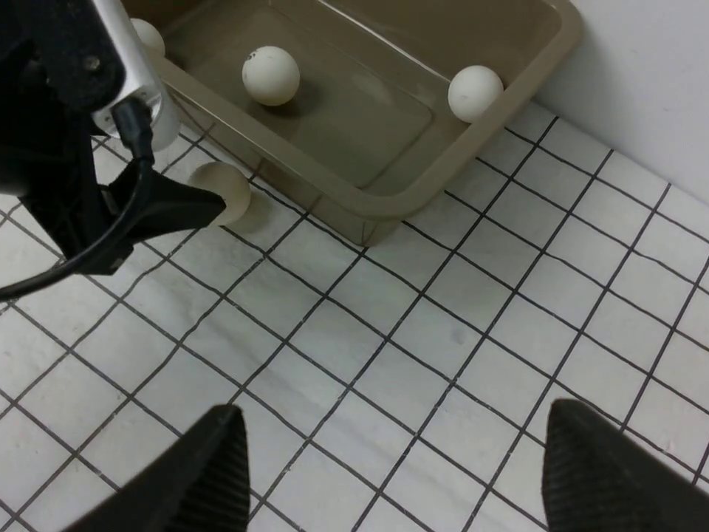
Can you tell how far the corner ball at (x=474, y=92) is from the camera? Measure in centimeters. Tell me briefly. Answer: 47 centimeters from the camera.
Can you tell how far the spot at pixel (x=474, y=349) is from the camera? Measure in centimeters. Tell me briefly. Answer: 41 centimeters from the camera.
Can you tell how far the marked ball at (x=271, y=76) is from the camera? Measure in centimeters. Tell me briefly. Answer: 47 centimeters from the camera.
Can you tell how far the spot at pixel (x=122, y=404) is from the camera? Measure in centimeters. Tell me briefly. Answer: 38 centimeters from the camera.
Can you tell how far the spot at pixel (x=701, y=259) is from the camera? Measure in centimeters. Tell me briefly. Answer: 46 centimeters from the camera.
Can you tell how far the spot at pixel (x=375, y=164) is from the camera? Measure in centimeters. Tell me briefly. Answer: 48 centimeters from the camera.
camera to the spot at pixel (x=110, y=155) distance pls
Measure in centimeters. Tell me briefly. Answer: The spot at pixel (x=110, y=155) sits about 47 centimeters away.
